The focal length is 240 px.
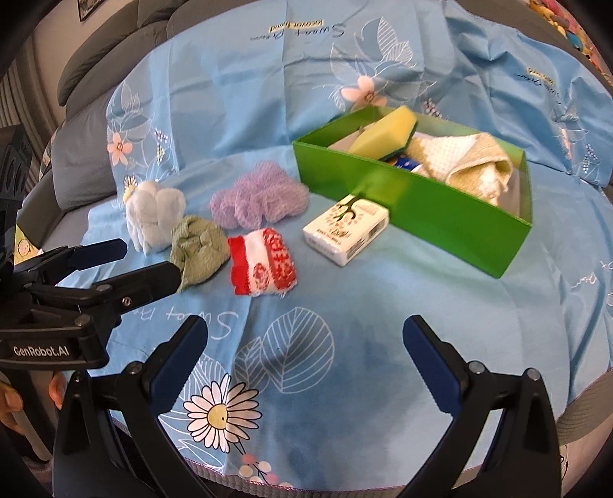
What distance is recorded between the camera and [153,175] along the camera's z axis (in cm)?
44.3

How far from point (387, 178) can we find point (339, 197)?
7.8 cm

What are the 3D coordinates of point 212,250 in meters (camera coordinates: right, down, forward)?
(-0.100, 0.000, 0.233)

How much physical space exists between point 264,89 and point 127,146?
1.248 feet

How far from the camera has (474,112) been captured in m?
0.33

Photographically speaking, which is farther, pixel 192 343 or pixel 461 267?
pixel 461 267

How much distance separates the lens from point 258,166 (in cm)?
30.1

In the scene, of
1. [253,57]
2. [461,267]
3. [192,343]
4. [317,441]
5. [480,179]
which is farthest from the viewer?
[253,57]

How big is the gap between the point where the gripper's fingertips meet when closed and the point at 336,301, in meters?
0.07

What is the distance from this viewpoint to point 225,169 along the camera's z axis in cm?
38.8

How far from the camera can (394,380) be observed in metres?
0.14

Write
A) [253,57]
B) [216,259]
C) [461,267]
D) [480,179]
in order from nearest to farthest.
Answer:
[480,179], [461,267], [216,259], [253,57]

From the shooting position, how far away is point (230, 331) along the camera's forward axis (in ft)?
0.63

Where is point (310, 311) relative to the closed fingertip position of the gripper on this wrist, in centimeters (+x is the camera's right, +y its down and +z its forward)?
(0.1, 1.4, 6.1)

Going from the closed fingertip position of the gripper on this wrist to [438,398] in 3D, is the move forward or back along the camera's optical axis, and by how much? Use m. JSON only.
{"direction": "back", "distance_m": 0.063}

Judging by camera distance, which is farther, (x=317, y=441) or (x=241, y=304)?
(x=241, y=304)

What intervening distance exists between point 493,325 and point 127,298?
0.826ft

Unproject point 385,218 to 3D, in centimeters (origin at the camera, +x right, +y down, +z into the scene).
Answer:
(7.9, -3.3, 22.7)

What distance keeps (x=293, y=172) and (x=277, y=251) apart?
0.20 m

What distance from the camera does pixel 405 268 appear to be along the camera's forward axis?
0.664 feet

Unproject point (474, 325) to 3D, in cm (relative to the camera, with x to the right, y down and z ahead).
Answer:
(13.9, 6.2, 15.3)

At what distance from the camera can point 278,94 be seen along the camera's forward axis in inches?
13.27

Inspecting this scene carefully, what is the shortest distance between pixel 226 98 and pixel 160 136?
0.19 meters

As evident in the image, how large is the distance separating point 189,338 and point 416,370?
0.15 meters

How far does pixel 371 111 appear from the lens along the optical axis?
0.35m

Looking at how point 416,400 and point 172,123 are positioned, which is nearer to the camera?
point 416,400

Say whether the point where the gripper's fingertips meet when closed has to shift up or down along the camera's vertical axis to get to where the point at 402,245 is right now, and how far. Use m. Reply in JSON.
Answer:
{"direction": "up", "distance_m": 0.041}
